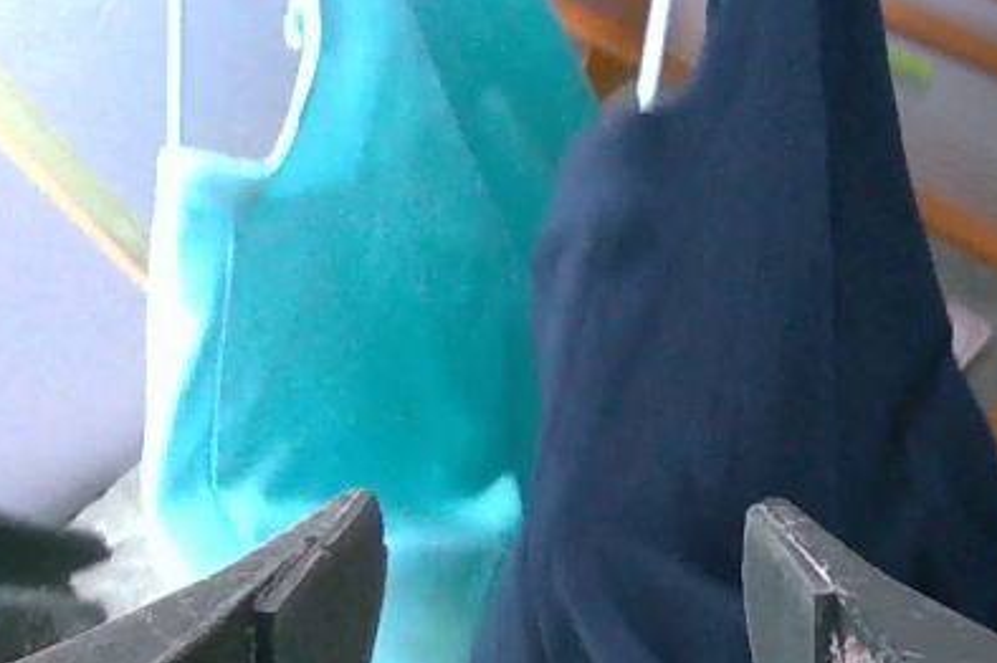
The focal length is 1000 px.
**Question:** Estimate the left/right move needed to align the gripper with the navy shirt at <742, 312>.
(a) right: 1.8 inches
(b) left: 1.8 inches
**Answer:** (a)

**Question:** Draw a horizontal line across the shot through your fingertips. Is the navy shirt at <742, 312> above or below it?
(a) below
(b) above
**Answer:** (b)

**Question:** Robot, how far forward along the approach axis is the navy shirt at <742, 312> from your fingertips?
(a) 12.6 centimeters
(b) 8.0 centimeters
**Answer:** (a)

